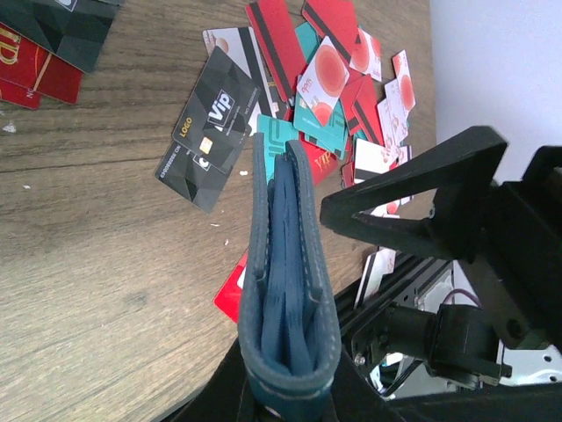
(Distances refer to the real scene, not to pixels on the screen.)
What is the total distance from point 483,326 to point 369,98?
30.0 cm

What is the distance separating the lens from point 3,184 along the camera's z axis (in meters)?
0.173

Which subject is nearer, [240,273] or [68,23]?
[68,23]

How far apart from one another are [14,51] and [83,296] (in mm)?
136

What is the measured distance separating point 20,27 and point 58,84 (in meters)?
0.029

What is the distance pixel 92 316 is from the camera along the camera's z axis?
207mm

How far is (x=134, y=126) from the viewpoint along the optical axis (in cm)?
22.3

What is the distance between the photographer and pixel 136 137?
224mm

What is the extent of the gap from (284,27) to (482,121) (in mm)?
471

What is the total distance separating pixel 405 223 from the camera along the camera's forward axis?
0.167 metres

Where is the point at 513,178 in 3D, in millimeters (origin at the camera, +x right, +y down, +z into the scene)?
(410, -63, 610)

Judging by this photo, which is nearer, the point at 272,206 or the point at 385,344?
the point at 272,206

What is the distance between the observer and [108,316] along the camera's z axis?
214 mm

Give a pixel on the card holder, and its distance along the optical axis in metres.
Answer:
(287,291), 0.060 metres

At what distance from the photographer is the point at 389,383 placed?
49.4cm

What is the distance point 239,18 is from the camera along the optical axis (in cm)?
28.4

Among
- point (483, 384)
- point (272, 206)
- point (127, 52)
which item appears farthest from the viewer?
point (483, 384)

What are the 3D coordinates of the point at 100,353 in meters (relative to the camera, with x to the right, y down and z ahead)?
(-0.114, 0.086, 0.211)
